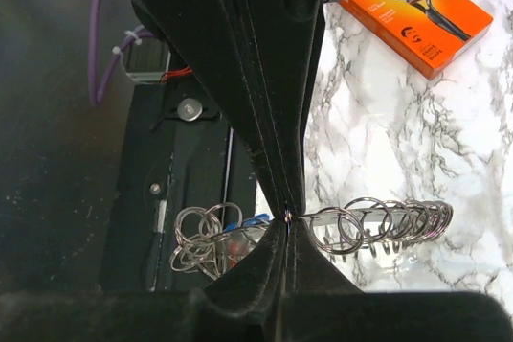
Input: How far apart are the jaw tips and the orange razor box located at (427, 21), in inches?
Output: 15.1 inches
